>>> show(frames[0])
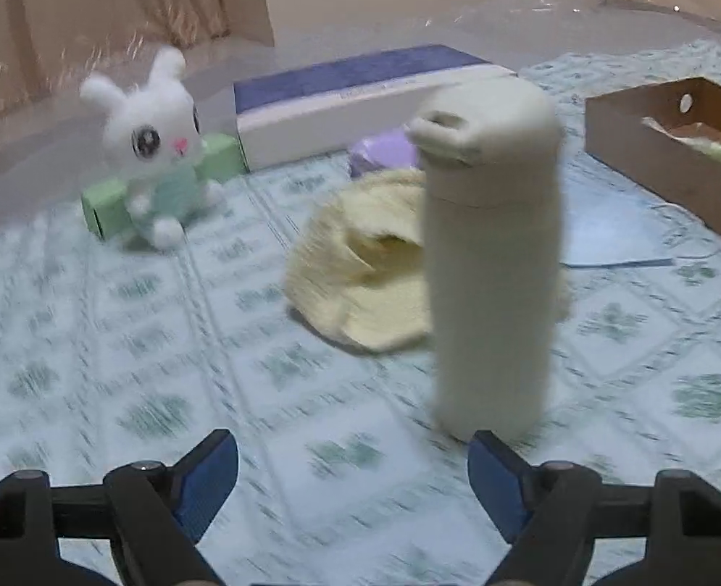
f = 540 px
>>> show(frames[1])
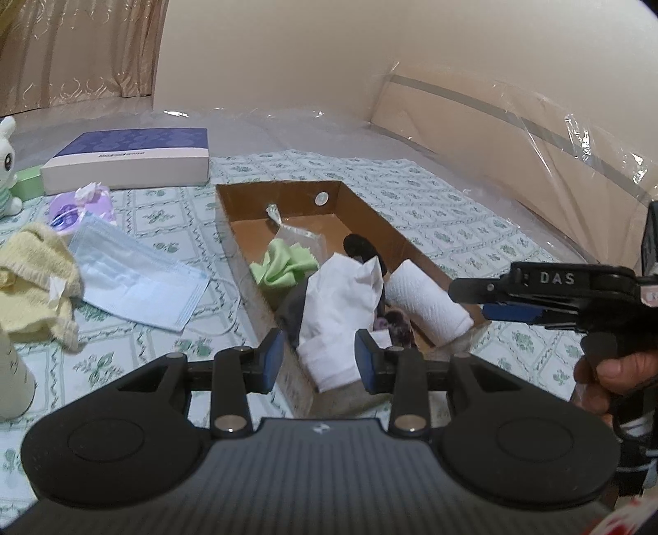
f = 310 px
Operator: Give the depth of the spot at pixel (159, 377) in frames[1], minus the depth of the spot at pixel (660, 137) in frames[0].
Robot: -341 mm
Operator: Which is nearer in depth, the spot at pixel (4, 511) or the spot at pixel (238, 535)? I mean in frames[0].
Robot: the spot at pixel (4, 511)
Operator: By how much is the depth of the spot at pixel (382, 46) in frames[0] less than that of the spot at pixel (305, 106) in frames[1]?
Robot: 357 mm
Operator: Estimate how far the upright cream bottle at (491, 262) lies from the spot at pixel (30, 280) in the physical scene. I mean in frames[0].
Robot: approximately 495 mm
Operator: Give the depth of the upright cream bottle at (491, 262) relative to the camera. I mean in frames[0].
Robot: approximately 216 mm
